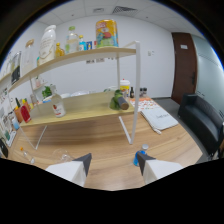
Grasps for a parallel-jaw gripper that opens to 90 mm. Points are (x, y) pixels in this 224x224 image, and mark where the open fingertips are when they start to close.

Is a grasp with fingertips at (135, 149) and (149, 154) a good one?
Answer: Yes

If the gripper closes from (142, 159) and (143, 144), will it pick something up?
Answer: Yes

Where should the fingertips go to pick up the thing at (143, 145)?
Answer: [[136, 150], [149, 152]]

